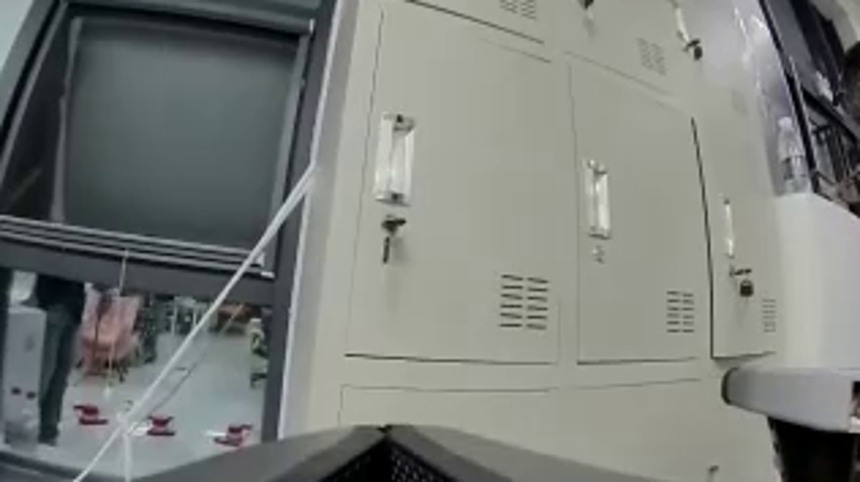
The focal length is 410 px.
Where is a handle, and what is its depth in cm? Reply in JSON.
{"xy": [395, 145], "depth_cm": 46.7}
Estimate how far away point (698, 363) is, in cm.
52.8
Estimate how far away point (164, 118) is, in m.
1.20
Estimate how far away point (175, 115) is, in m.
1.21
